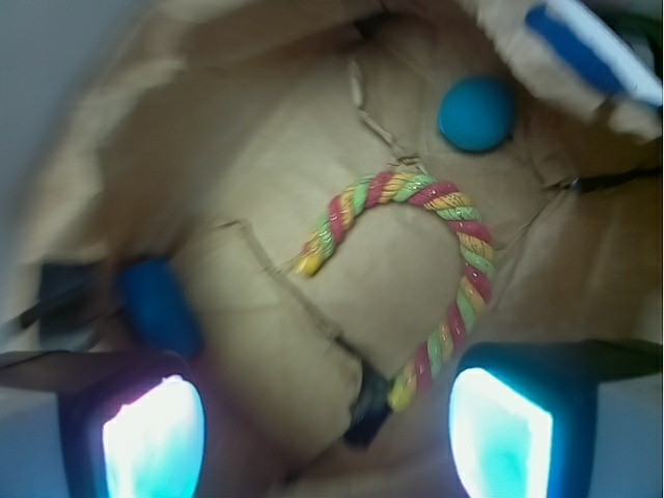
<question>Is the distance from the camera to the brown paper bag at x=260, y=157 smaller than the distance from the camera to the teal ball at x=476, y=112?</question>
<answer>No</answer>
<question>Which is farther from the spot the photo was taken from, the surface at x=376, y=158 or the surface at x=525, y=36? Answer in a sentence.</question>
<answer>In terms of distance to the camera, between the surface at x=376, y=158 and the surface at x=525, y=36 the larger belongs to the surface at x=376, y=158.</answer>
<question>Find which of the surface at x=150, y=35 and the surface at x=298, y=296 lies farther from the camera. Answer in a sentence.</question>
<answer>Between the surface at x=150, y=35 and the surface at x=298, y=296, the greater distance from the camera belongs to the surface at x=298, y=296.</answer>
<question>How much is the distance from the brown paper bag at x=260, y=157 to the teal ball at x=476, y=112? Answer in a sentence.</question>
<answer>The segment joining the brown paper bag at x=260, y=157 and the teal ball at x=476, y=112 has a length of 4.9 inches.</answer>
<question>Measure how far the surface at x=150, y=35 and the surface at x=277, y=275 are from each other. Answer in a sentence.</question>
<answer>The vector from the surface at x=150, y=35 to the surface at x=277, y=275 has a length of 5.4 inches.</answer>
